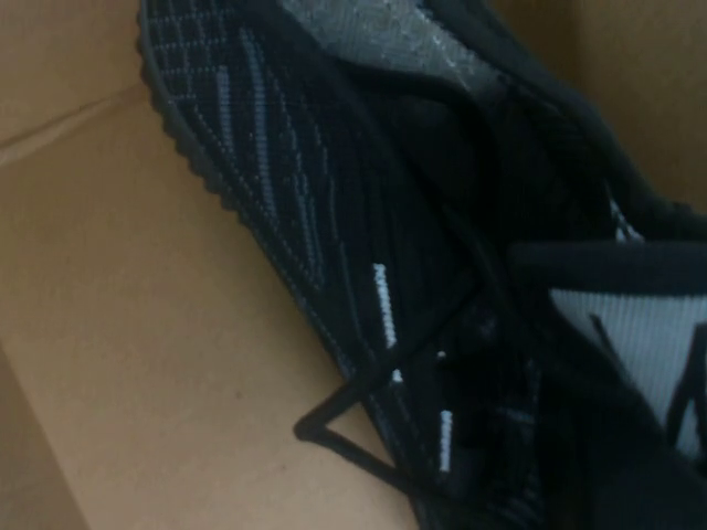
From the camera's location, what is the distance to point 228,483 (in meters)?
0.23

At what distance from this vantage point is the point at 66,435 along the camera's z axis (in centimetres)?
23.2

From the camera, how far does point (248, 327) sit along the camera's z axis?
0.24 metres

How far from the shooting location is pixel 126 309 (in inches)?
9.39

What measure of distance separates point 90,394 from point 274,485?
72 millimetres

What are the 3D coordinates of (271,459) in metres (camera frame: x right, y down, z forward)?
(-0.026, 0.066, 0.234)

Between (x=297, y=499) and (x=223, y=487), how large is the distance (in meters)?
0.03

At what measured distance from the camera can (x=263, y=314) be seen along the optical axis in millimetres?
241

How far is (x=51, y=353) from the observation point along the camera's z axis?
0.23m

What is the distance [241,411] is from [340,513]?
5.0cm

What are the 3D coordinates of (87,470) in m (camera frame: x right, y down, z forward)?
(-0.088, 0.068, 0.230)

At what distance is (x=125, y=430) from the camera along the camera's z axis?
9.17 inches

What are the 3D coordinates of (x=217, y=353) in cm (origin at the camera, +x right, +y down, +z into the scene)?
(-4.6, 2.9, 23.8)

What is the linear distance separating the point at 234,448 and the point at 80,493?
0.05m

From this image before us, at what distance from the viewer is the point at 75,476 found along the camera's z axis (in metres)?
0.23

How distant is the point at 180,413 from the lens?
235mm

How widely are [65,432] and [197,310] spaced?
0.06 m

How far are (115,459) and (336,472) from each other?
76mm
